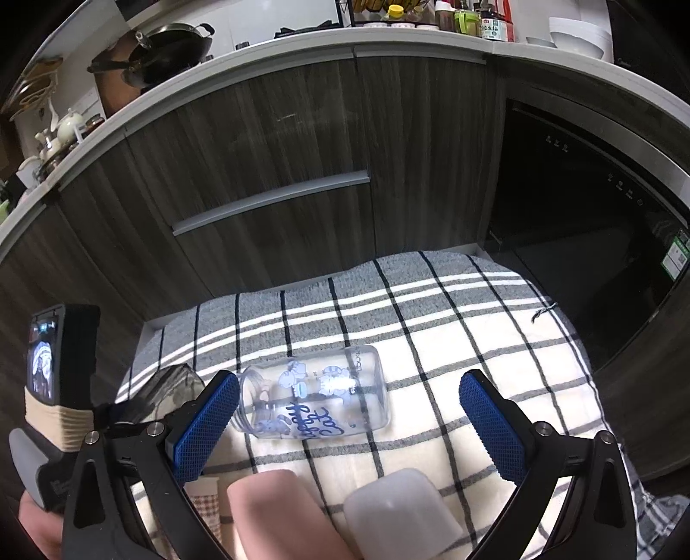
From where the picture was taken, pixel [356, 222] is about 762 millimeters away.
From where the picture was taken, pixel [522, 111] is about 436 millimeters away.
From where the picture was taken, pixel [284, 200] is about 662 millimeters away.
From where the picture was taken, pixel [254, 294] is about 332 millimeters away.
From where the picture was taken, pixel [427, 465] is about 180 millimeters away.
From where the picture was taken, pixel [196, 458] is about 66 millimeters away.
